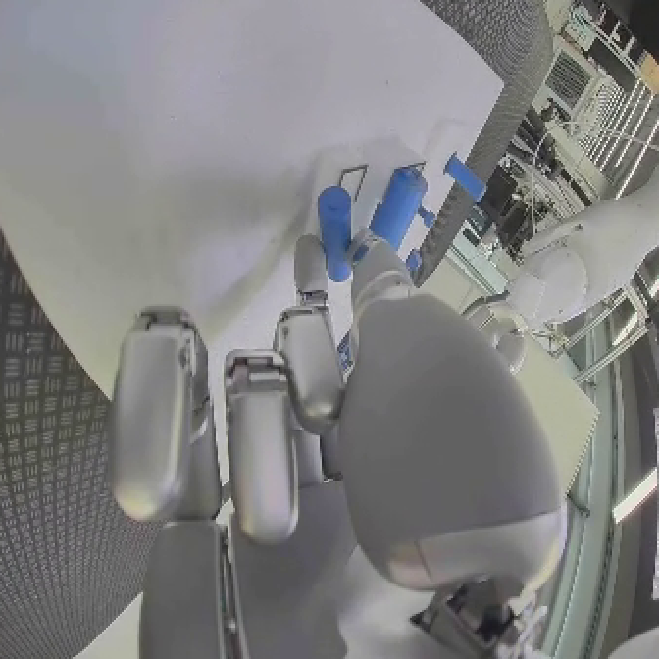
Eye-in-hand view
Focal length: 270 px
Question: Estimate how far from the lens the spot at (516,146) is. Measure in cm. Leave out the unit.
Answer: 55.2

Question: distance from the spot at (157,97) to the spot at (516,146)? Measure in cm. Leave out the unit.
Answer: 84.1

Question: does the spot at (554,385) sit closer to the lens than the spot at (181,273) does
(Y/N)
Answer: N

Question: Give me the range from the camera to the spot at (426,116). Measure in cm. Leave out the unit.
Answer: 14.7

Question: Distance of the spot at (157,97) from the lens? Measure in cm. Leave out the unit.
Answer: 5.1

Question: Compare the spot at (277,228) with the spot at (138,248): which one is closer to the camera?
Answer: spot at (138,248)

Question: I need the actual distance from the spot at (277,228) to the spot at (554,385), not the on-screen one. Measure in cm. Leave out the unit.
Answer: 138.2

